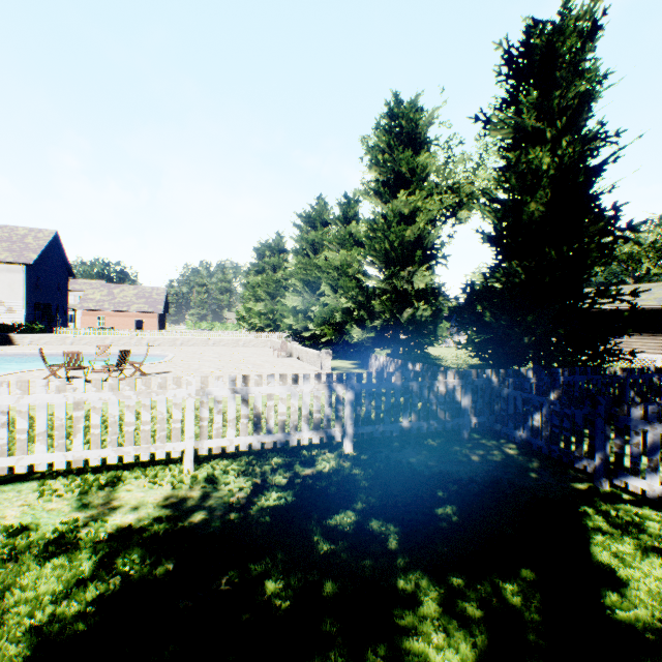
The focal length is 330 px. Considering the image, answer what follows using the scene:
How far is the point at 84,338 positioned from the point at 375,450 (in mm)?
27368

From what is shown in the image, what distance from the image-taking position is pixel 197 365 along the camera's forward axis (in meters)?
16.4

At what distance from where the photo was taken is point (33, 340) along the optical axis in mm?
24125

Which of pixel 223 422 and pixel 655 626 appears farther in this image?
pixel 223 422

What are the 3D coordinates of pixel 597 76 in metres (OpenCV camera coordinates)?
(7.30, -6.99, 9.07)

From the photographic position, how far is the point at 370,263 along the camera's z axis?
17.1 m

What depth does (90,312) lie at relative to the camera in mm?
49250

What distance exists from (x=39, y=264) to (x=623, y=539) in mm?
44637

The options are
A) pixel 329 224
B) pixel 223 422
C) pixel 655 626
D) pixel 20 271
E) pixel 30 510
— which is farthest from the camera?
pixel 20 271

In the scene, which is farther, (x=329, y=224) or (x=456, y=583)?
(x=329, y=224)

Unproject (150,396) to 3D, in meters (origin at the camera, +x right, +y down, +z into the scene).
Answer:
(-2.65, 0.97, 4.86)

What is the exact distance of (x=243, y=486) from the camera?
453 cm

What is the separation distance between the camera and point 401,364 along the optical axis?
12031mm

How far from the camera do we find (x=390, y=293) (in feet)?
53.8

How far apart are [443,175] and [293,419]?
30.8 m

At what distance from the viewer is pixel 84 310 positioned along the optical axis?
49.0 metres

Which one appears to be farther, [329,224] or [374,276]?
[329,224]

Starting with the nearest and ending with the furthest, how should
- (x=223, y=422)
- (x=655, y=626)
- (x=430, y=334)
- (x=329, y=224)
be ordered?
(x=655, y=626) → (x=223, y=422) → (x=430, y=334) → (x=329, y=224)

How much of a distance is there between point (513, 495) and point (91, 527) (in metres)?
5.27

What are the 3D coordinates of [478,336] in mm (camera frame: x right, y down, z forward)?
(4599, 178, 10328)

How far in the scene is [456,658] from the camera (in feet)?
7.47

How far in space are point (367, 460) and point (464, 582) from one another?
2813 mm

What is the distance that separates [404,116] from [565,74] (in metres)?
6.66
